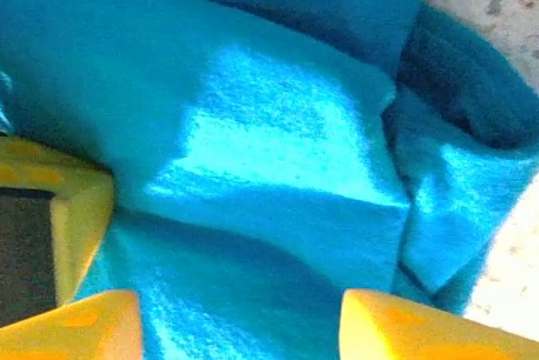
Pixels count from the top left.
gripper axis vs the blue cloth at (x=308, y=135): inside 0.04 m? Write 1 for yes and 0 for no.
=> 1
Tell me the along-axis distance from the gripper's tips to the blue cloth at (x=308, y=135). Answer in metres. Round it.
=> It's 0.03 m.
